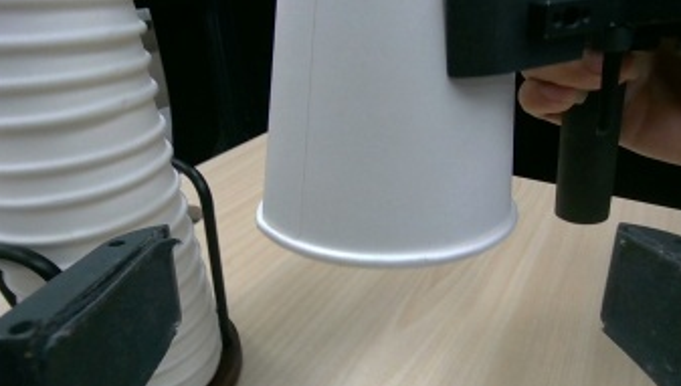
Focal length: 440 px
> farther from camera: the surface at 508,122 or the surface at 318,334?
A) the surface at 318,334
B) the surface at 508,122
A)
> If I drew a straight line from the surface at 33,142 to the surface at 354,128, how long would it be?
A) 39.3 centimetres
B) 12.4 centimetres
C) 22.1 centimetres
B)
> Work out which of the surface at 354,128 and the surface at 33,142 is closer to the camera.
A) the surface at 33,142
B) the surface at 354,128
B)
> What is the Euclidean distance between the surface at 318,334 and the surface at 384,63?
A) 37.3 centimetres
B) 14.0 centimetres
C) 22.8 centimetres
D) 8.5 centimetres
C)
> Estimate the distance between the camera and the surface at 566,304.
A) 141.3 centimetres
B) 31.0 centimetres
C) 66.2 centimetres
D) 301.6 centimetres
B)
